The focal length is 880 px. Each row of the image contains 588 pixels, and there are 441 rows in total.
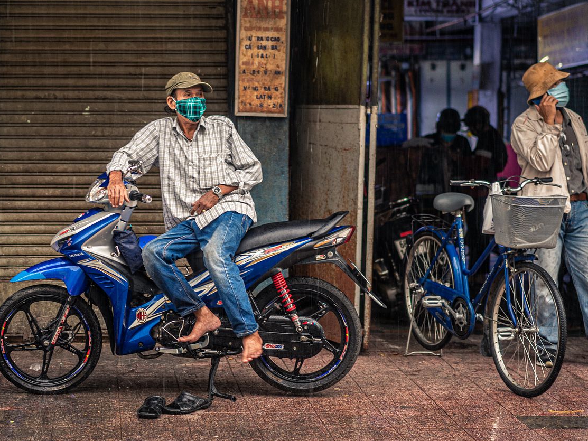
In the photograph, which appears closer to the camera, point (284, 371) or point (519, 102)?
point (284, 371)

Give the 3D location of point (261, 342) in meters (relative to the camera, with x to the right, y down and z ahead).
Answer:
(-0.19, 0.72, 5.19)

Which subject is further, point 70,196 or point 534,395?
point 70,196

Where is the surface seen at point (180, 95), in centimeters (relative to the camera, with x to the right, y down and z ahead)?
(-67, -73, 515)

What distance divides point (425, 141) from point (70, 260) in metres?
4.83

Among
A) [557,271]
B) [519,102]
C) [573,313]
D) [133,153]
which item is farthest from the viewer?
[519,102]

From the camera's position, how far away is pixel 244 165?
17.2ft

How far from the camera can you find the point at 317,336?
5244 mm

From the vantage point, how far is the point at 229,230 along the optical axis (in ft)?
16.5

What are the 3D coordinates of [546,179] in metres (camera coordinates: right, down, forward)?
(1.61, -0.26, 5.71)

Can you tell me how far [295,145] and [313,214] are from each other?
2.04 feet

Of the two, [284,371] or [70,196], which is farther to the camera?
[70,196]

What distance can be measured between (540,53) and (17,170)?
1029 centimetres

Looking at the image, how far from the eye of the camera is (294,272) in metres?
7.04

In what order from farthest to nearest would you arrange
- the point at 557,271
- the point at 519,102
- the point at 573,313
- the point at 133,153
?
1. the point at 519,102
2. the point at 573,313
3. the point at 557,271
4. the point at 133,153

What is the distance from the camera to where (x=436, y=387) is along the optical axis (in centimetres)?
568

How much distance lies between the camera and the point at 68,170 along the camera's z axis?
21.9ft

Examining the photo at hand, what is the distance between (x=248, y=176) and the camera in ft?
17.1

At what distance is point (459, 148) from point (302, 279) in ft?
13.7

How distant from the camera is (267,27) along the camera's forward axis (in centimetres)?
656

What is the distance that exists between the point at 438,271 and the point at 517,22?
39.7ft

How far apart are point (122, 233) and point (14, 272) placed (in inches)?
77.1

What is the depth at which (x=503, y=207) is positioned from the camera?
535 centimetres
